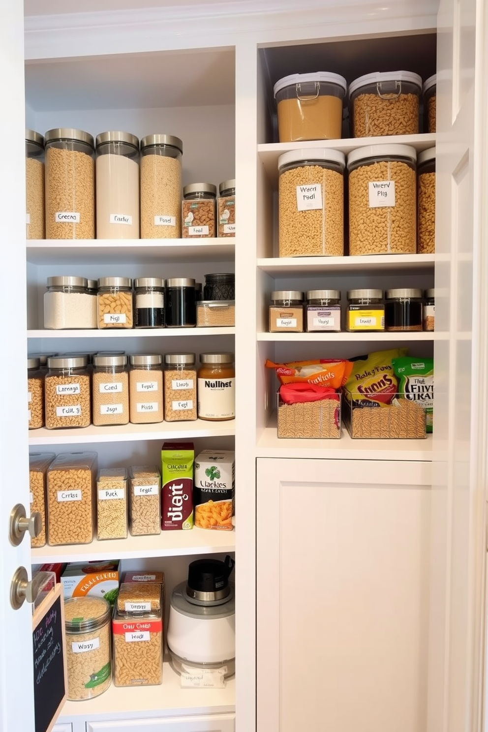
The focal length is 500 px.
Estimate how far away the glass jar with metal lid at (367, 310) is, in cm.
128.6
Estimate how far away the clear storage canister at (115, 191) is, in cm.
135.3
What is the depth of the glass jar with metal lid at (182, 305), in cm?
142.5
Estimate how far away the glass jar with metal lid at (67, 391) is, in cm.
137.3
